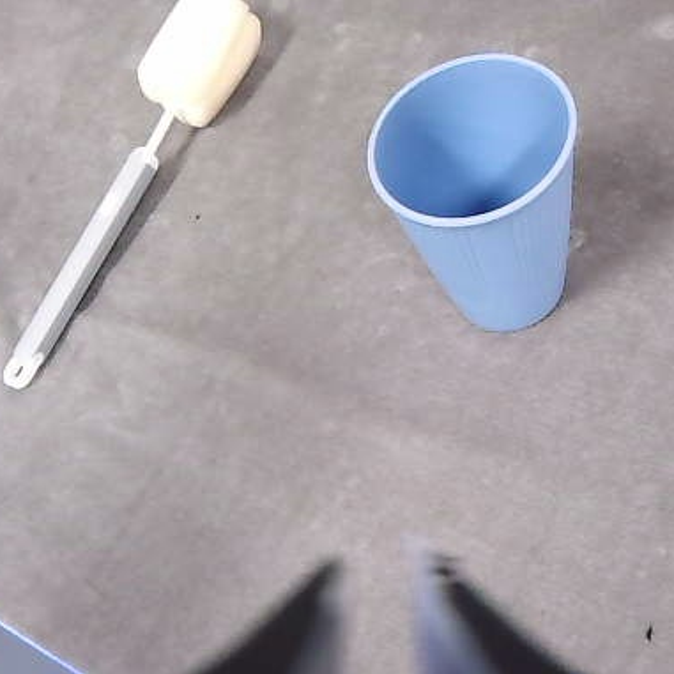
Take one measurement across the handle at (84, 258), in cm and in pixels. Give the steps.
True size: about 17.0 cm
Edge pixels: (10, 386), (149, 150)
Size in the image = sqrt((149 - 10)^2 + (386 - 150)^2) = 274 px
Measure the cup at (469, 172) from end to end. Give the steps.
True size: about 11.0 cm
Edge pixels: (460, 310), (477, 56)
Size in the image = sqrt((477 - 460)^2 + (310 - 56)^2) = 255 px
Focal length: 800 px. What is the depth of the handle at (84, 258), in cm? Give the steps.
Depth = focal length * true size / size in the image = 800 * 17.0 / 274 = 49.6 cm
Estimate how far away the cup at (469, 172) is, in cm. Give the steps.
Depth = focal length * true size / size in the image = 800 * 11.0 / 255 = 34.5 cm
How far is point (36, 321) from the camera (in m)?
0.492
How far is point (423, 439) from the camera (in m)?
0.390
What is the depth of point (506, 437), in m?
0.378
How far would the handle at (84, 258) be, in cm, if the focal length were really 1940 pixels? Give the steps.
Depth = focal length * true size / size in the image = 1940 * 17.0 / 274 = 120.4 cm
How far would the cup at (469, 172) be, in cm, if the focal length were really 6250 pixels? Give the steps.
Depth = focal length * true size / size in the image = 6250 * 11.0 / 255 = 269.6 cm
